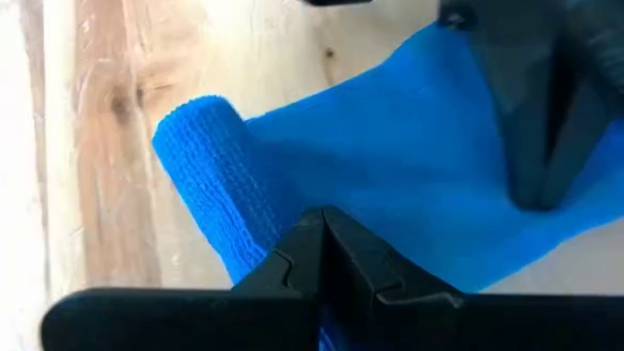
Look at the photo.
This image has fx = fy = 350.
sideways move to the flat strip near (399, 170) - right 2.6cm
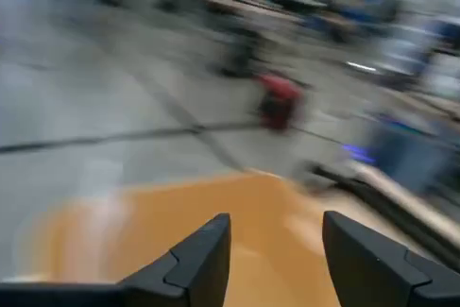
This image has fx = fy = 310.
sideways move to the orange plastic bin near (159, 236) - left 10.9cm
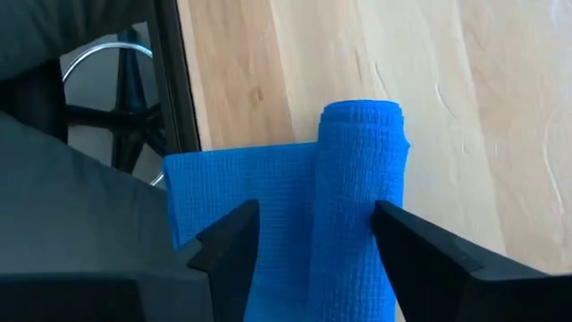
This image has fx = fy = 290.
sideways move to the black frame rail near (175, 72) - left 7.8cm
